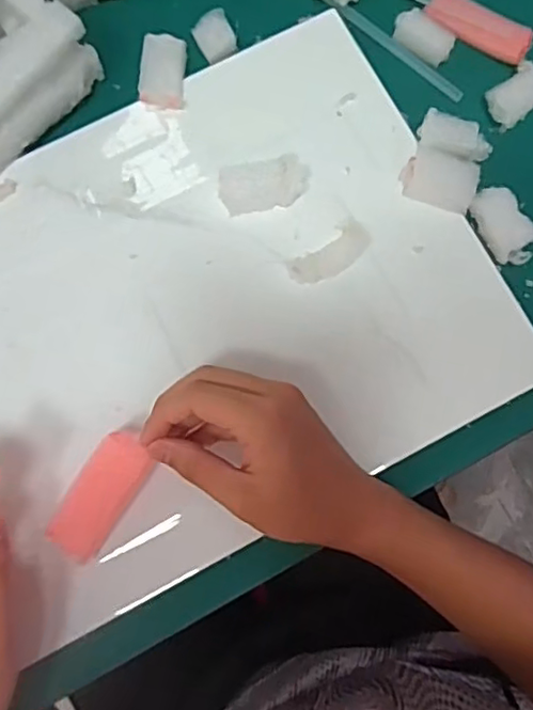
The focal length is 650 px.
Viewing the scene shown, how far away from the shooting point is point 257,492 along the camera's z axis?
346 mm

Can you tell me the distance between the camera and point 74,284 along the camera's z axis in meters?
0.432

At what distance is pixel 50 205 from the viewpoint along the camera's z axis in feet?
1.443

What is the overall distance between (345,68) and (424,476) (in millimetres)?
282

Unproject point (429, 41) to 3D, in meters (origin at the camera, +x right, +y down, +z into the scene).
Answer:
(0.117, -0.224, 0.440)

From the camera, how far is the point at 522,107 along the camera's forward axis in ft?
1.390

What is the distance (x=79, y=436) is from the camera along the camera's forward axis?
0.419 metres

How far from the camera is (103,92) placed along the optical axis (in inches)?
17.94

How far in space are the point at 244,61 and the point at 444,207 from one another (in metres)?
0.176

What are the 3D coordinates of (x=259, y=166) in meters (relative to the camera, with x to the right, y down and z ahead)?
(-0.003, -0.127, 0.424)

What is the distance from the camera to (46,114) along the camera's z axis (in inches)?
17.29

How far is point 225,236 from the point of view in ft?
1.407

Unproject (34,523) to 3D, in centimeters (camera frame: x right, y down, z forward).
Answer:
(-13.7, 9.9, 40.8)

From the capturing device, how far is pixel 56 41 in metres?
0.401
